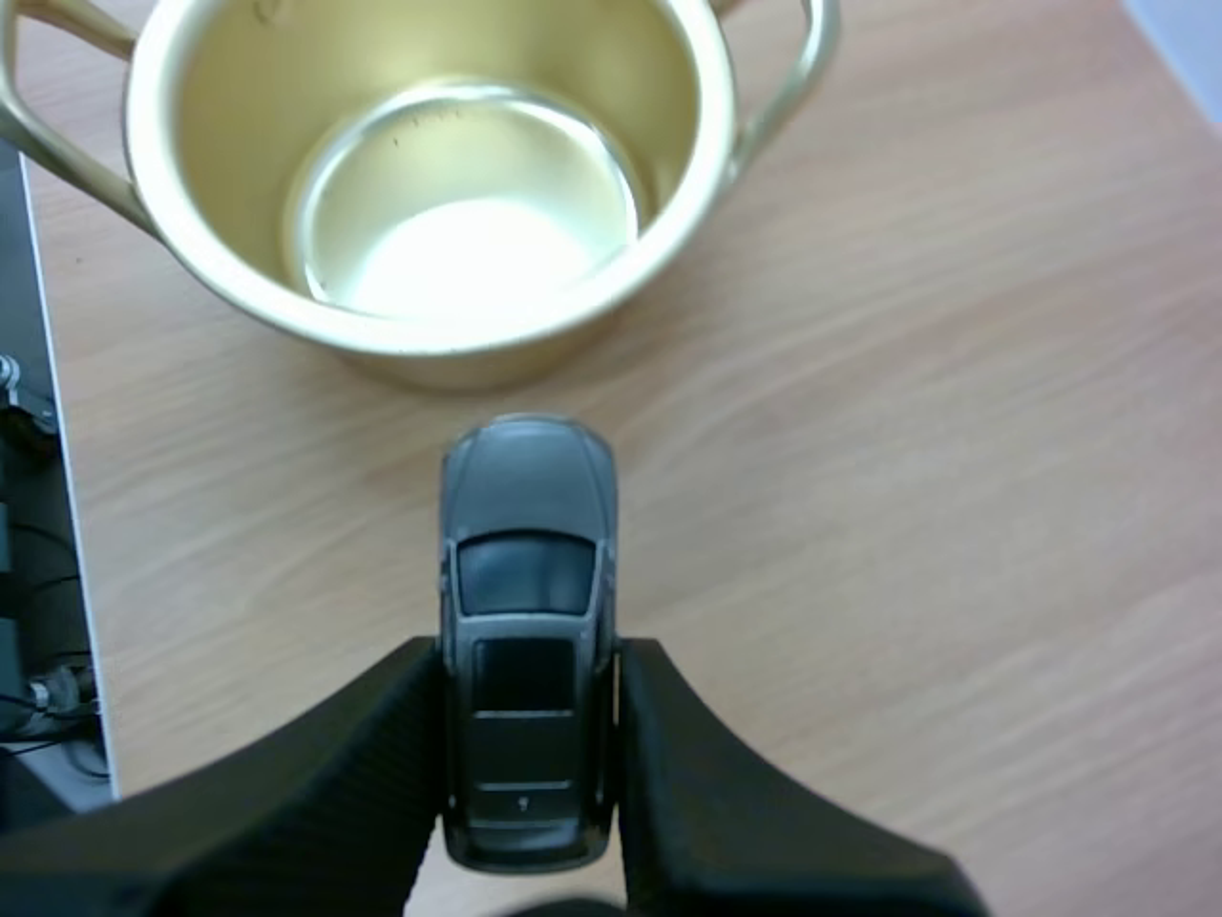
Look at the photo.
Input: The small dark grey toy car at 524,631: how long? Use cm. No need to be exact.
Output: 7 centimetres
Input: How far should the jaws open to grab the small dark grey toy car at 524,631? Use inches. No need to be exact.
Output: 1 inch
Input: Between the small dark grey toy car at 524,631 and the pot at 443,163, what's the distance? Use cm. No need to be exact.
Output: 22 centimetres
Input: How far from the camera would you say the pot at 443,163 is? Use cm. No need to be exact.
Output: 27 centimetres
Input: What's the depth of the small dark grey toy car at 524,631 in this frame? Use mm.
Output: 104 millimetres
